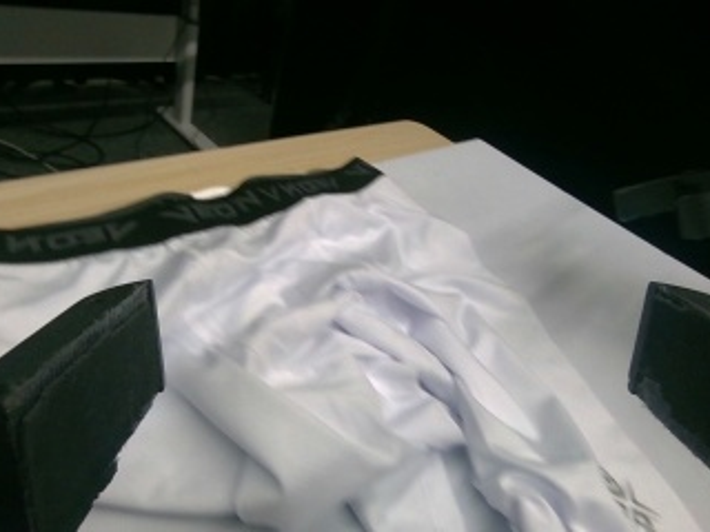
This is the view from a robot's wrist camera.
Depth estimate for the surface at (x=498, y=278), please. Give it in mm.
387
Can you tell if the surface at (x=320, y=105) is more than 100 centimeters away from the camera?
yep
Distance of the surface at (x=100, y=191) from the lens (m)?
0.360
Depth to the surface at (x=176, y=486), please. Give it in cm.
19.9
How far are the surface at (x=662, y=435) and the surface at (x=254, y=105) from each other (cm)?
211.1
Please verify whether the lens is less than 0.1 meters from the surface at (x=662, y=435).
nope
